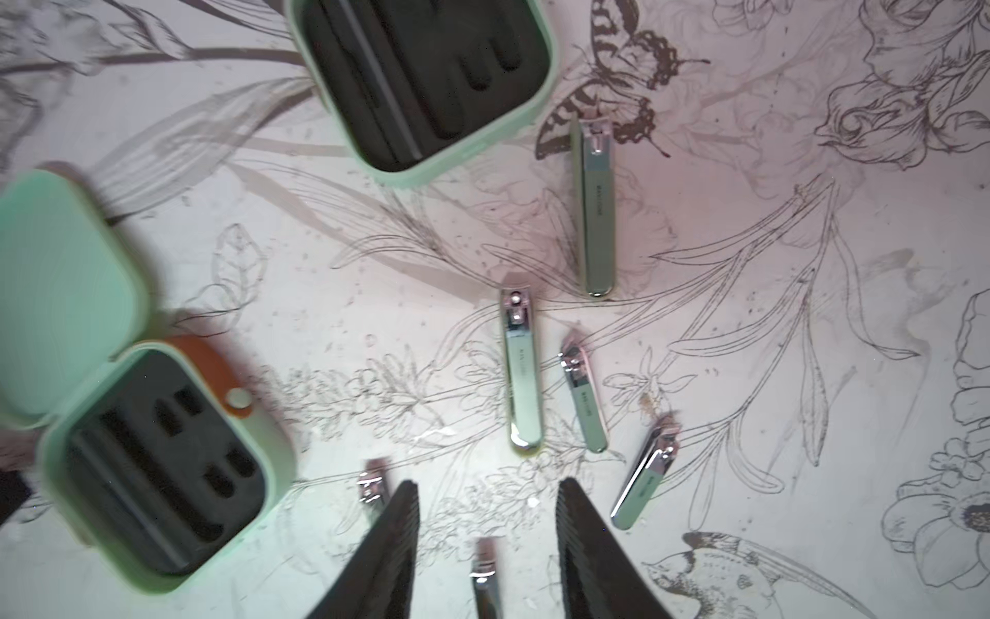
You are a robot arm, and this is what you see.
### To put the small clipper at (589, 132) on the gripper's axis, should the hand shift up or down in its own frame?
In the gripper's own frame, pointing straight at the small clipper at (589, 132) requires the gripper to move up.

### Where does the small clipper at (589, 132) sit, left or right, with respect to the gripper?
From what I can see, right.

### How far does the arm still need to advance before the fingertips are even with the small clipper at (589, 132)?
116 millimetres or so.

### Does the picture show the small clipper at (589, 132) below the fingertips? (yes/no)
No.

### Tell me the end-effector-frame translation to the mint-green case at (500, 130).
Move 5 millimetres right, 82 millimetres up and 118 millimetres forward.

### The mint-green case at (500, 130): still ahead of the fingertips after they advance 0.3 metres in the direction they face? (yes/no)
no

